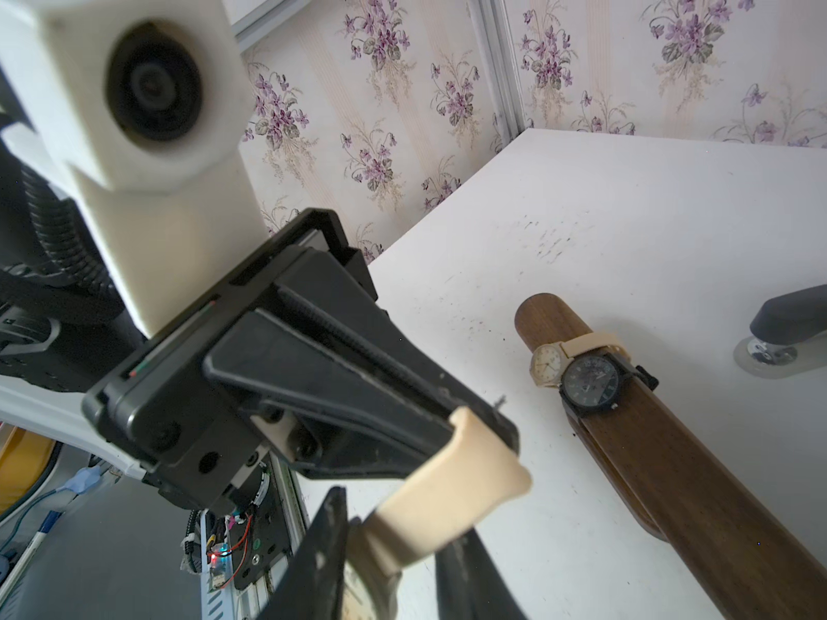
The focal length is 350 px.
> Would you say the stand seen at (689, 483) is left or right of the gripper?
right
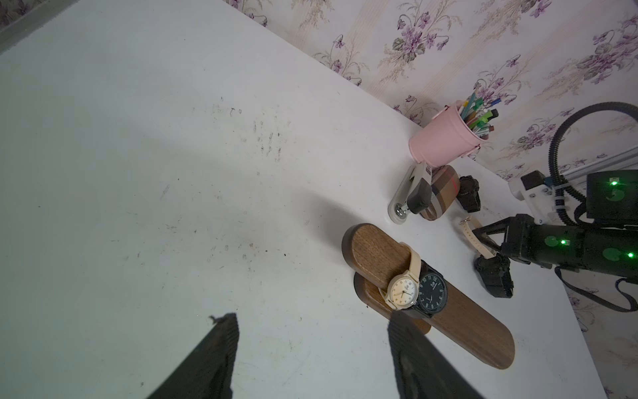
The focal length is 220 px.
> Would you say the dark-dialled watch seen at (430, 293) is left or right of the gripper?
right
